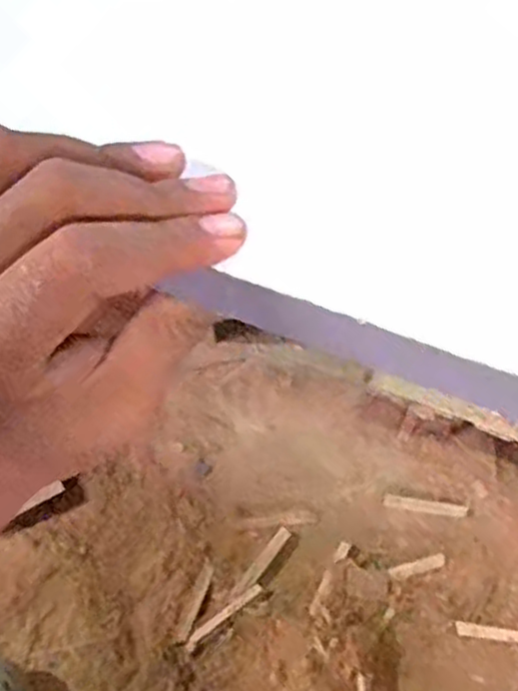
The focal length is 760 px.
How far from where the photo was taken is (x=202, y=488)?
101.6 centimetres

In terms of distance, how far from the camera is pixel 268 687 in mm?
863

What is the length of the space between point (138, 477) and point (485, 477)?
461 mm

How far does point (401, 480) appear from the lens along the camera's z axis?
3.376ft

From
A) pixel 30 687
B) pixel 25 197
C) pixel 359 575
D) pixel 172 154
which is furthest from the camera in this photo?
pixel 359 575

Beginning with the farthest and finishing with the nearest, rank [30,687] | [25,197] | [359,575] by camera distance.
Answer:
1. [359,575]
2. [30,687]
3. [25,197]

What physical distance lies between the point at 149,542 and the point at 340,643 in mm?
269

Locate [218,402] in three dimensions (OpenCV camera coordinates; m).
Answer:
(-0.058, 0.081, 1.079)

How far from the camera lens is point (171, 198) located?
22.1 centimetres

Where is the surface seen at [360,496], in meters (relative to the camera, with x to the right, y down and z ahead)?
(0.135, 0.199, 1.016)

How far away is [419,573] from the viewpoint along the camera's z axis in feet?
3.14

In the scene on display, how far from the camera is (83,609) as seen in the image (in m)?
0.94

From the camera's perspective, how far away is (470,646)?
2.957 feet

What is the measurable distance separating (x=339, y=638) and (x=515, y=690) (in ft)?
0.66

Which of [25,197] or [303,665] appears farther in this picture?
[303,665]

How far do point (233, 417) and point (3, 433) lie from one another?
2.774 ft

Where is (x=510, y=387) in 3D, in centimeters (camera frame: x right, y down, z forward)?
(6.9, 1.1, 20.8)

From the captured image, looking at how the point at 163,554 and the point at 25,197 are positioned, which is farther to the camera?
the point at 163,554

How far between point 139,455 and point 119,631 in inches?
8.67

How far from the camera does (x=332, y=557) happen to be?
96.9 centimetres

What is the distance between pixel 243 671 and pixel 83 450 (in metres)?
0.72

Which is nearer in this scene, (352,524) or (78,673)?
(78,673)

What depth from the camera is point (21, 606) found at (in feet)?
3.09
